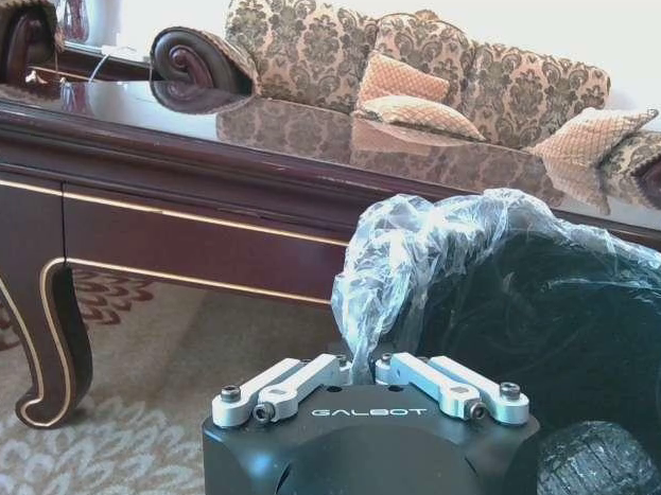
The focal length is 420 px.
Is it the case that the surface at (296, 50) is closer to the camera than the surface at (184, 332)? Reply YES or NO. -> NO
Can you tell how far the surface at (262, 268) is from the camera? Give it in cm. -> 56
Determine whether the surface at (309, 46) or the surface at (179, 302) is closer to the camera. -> surface at (179, 302)
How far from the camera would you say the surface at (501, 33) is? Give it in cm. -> 224
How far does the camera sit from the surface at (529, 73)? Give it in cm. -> 203
